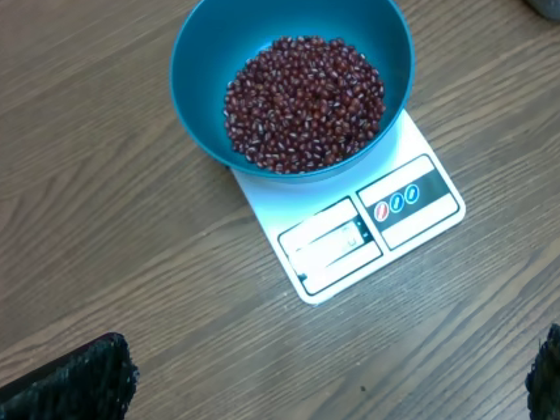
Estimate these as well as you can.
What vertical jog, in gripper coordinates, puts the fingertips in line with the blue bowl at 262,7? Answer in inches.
2.7 inches up
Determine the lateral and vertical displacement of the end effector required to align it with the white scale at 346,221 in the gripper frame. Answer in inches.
0.2 inches to the right, then 3.4 inches down
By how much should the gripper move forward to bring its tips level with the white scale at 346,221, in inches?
9.1 inches
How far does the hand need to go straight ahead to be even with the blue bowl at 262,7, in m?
0.297 metres
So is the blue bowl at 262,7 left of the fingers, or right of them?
left
